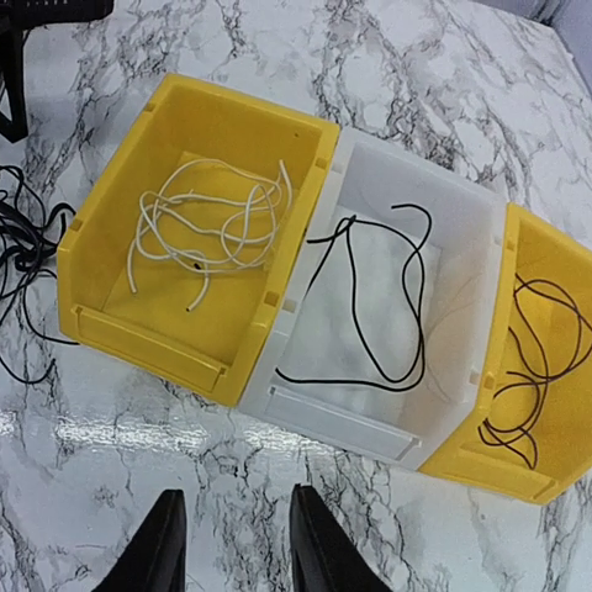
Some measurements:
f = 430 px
**Suppose the image is cut in two down the middle and only the left piece is saved. Is the yellow plastic bin near x=570, y=432 in the saved piece?**
No.

**After a horizontal flip of this frame, like a selfie preview, where would the white translucent bin near x=474, y=247 appear: right or left?**
Left.

